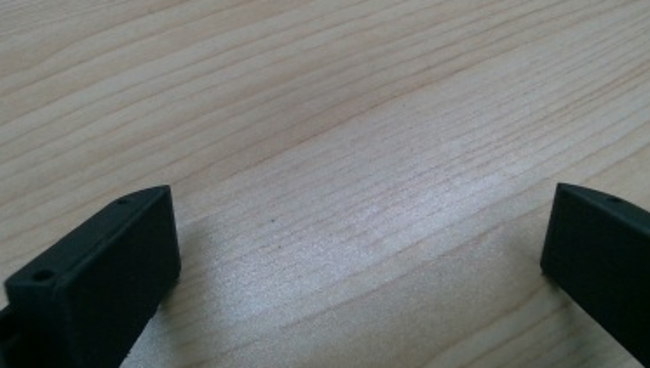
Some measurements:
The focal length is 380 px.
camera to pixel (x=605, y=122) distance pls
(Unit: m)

0.105 m

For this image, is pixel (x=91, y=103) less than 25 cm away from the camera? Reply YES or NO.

YES

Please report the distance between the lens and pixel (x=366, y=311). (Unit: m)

0.083 m

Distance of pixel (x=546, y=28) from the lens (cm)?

12.1 cm

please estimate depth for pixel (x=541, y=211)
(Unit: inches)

3.7 in

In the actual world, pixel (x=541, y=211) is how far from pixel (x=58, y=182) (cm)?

12.2 cm

